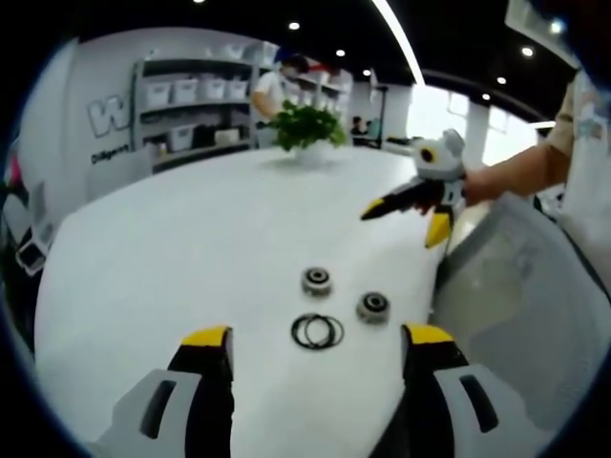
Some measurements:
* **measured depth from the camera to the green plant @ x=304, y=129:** 78.0 centimetres
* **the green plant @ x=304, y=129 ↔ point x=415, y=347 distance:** 86.8 centimetres
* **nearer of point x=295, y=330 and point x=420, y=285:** Point x=295, y=330
